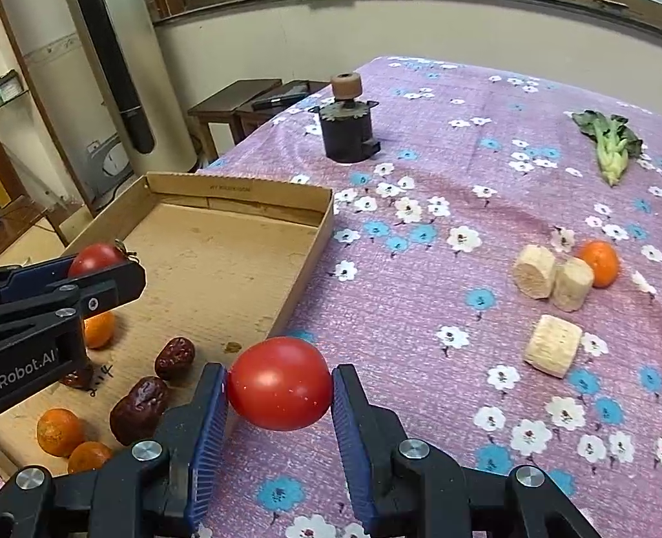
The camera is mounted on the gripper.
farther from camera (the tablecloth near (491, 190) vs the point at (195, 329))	tablecloth near (491, 190)
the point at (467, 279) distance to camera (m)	0.280
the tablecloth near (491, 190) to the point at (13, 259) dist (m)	1.741
